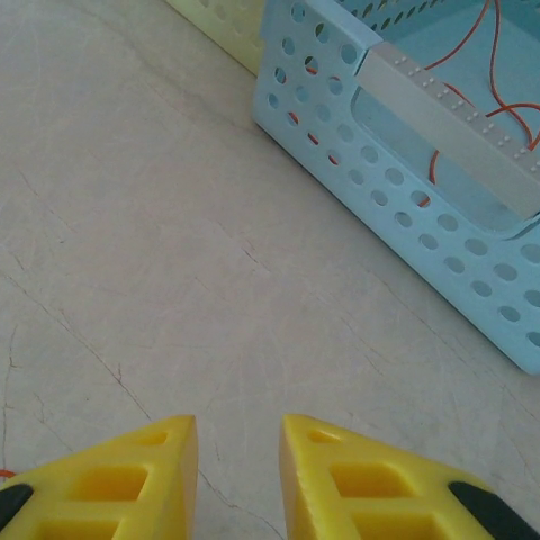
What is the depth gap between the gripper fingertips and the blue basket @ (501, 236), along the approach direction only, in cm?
8.5 cm
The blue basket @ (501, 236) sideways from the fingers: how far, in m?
right: 0.098 m
